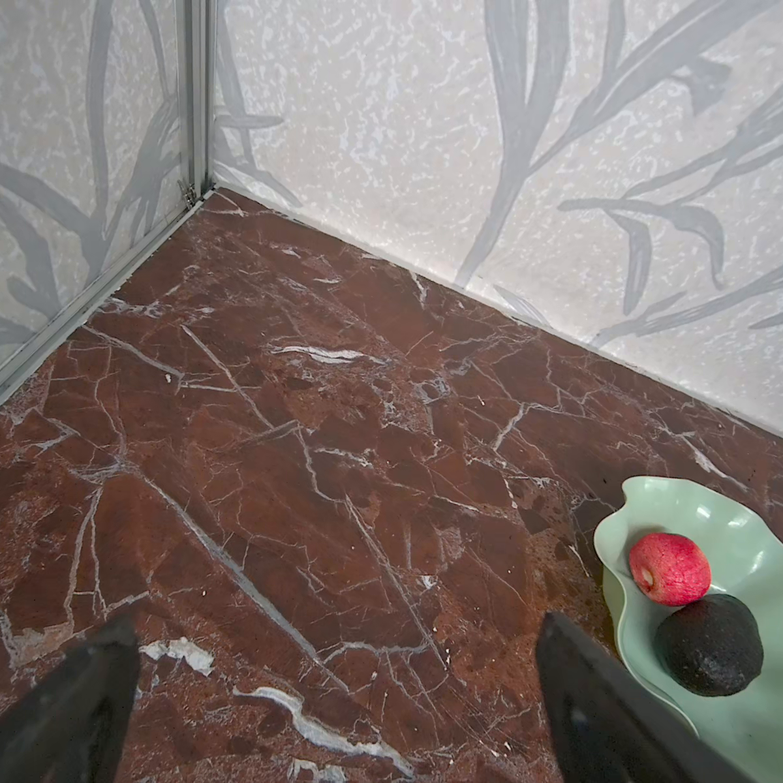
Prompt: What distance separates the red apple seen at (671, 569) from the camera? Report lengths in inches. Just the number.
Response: 14.1

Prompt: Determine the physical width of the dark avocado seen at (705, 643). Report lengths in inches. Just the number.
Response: 3.0

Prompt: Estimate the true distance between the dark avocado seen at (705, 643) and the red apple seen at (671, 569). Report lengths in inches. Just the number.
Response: 2.0

